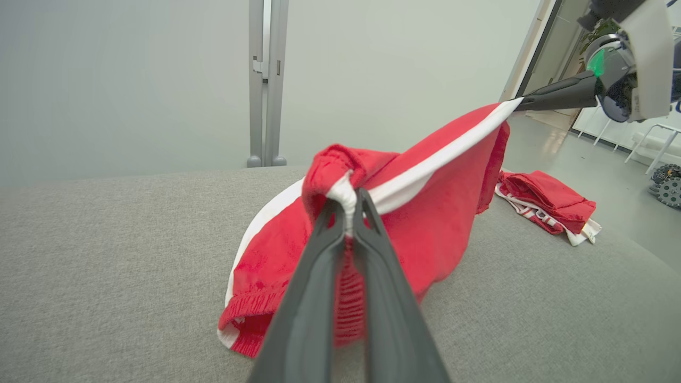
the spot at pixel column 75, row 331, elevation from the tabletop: 0.0 centimeters.
